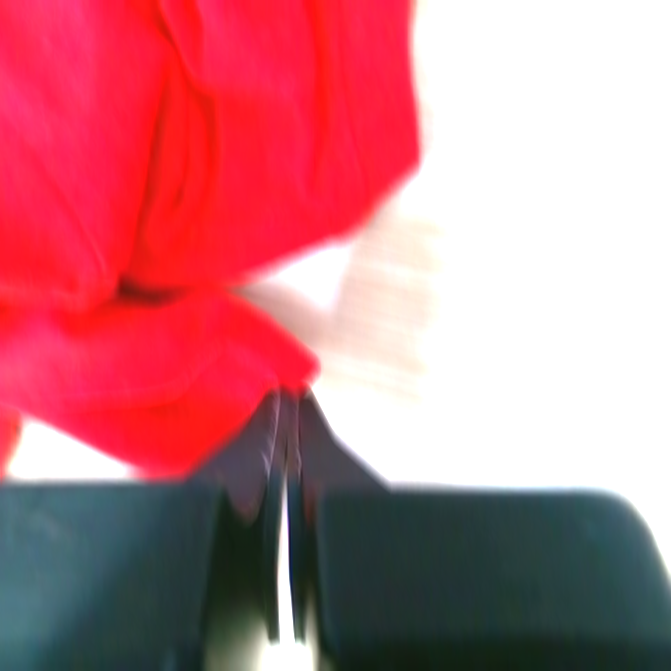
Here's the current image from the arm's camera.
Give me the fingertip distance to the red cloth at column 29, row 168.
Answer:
~0.083 meters
